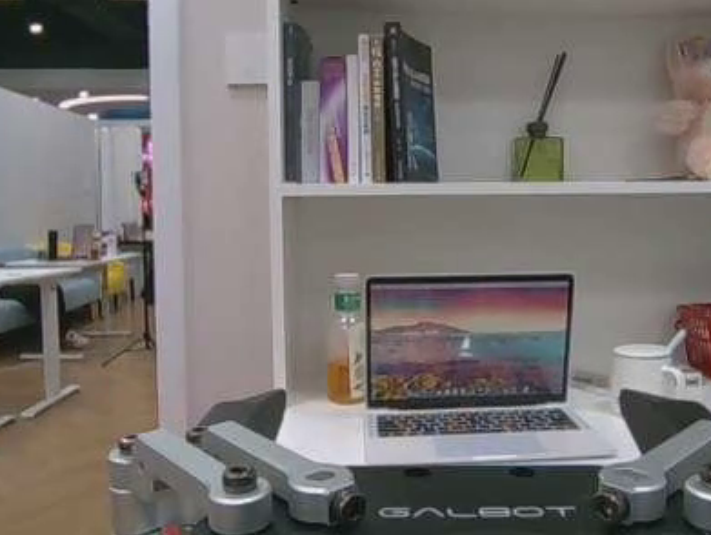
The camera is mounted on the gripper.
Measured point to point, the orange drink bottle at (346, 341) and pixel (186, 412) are 41.2 centimetres apart.
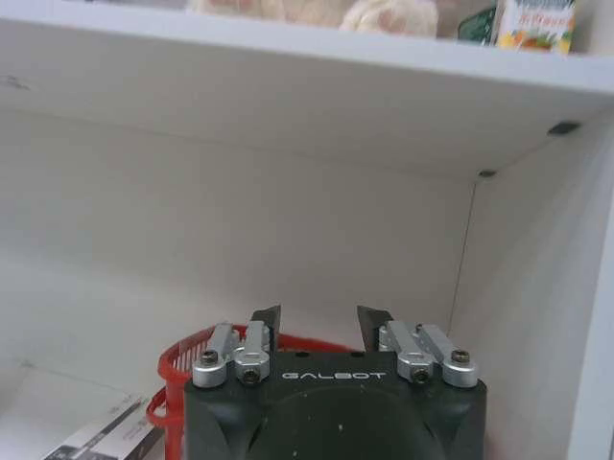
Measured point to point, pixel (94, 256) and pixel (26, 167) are 15.4 centimetres apart.
